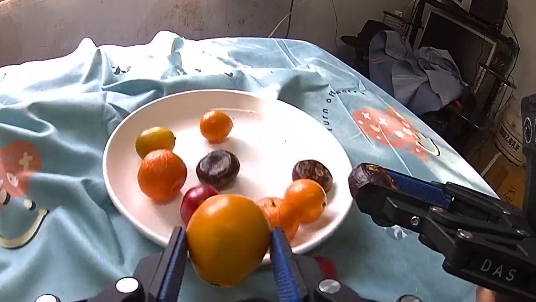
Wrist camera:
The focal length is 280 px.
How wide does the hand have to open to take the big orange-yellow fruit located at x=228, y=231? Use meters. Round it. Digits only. 0.04
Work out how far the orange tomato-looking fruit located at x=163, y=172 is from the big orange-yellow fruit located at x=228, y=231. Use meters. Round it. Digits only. 0.14
